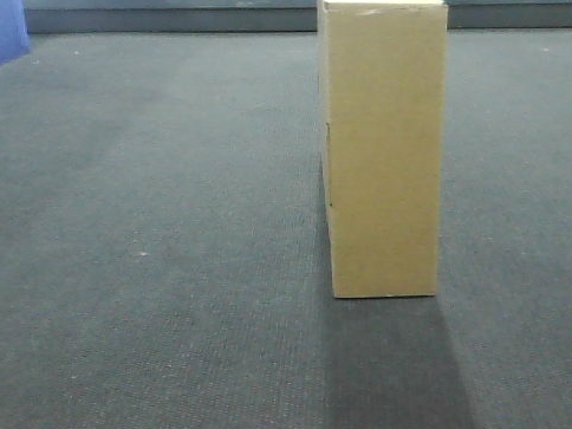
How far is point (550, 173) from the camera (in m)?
0.474
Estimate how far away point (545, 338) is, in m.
0.284
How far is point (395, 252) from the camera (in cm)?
29.6
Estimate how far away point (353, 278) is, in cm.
30.2
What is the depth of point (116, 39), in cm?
105.8
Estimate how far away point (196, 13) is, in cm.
104.7
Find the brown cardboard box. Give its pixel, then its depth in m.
(383, 32), 0.256 m
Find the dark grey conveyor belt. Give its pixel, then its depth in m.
(137, 240), 0.389 m
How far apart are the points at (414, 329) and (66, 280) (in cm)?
20.6
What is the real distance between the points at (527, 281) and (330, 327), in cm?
11.9
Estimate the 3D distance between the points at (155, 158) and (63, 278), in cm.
19.7
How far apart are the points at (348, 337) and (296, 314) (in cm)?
3.3
